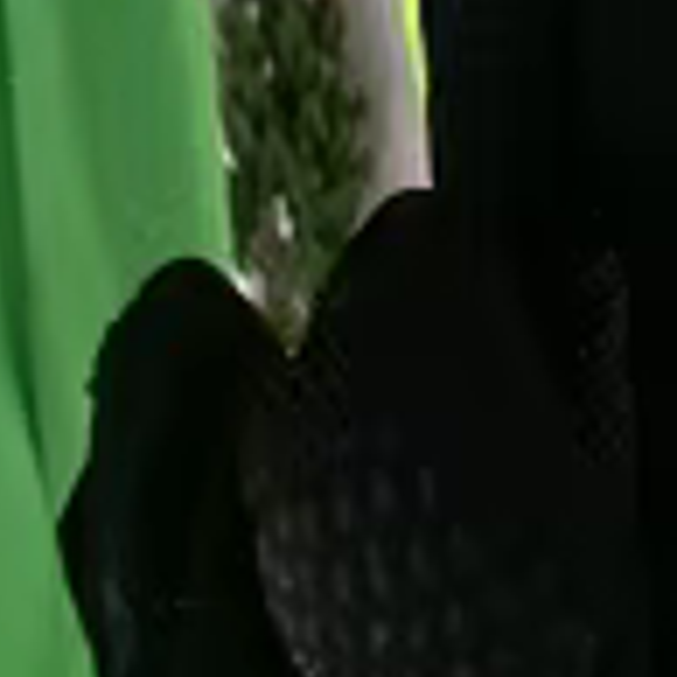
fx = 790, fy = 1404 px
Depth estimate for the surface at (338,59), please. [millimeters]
Roughly 2446 mm.
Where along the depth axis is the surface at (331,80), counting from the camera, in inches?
Roughly 96.0 in.
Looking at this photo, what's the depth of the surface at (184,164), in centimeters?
Roughly 137.7 cm.
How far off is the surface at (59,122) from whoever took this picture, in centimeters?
Roughly 126.5 cm.
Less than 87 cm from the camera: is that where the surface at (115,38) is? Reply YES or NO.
NO.
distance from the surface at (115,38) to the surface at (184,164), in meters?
Roughly 0.151 m.
